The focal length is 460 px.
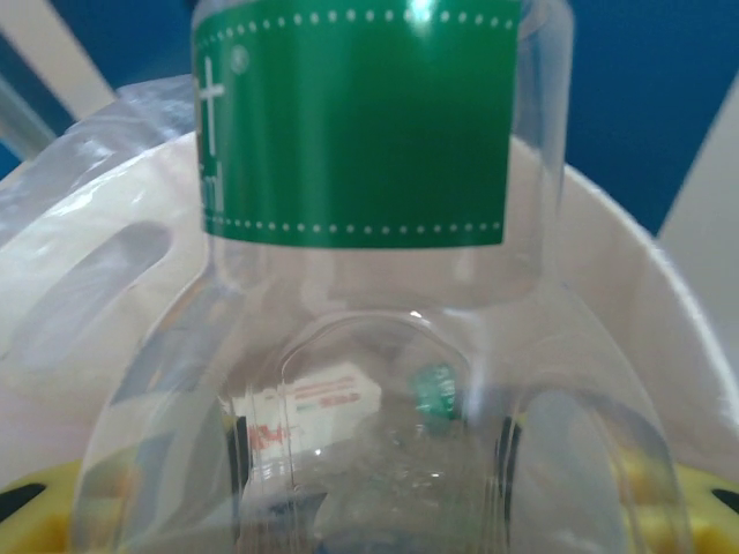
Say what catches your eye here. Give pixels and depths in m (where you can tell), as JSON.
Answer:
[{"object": "green label", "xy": [358, 127]}, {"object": "bin", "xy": [629, 259], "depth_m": 0.132}]

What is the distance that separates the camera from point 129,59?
325 mm

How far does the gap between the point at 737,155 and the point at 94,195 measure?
0.261m

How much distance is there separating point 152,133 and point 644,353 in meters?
0.207

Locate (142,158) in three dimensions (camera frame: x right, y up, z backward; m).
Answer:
(-0.100, 0.053, -0.200)

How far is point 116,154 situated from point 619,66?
0.678ft

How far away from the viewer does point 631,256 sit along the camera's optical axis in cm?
13.1

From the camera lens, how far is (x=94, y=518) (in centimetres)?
5.7

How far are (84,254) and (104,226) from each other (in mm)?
16

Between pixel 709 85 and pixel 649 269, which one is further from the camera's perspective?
pixel 709 85

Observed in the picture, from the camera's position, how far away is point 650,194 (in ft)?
0.656

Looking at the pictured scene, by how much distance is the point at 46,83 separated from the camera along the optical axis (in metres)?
0.433

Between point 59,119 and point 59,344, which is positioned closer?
point 59,344

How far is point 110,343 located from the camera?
231mm

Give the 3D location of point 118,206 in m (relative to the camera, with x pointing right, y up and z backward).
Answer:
(-0.114, 0.032, -0.206)

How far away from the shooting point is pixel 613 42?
160 millimetres

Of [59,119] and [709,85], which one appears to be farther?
[59,119]

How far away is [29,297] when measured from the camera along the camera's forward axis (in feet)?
0.634
